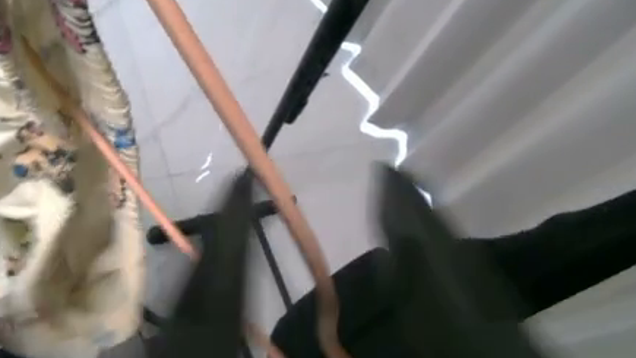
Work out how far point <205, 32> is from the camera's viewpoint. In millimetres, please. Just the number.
1487
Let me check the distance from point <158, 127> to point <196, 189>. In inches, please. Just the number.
8.3
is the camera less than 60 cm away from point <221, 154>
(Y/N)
N
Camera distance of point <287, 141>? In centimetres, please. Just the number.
139.8
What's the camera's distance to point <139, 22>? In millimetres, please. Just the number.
1417
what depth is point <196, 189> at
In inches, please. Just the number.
48.4
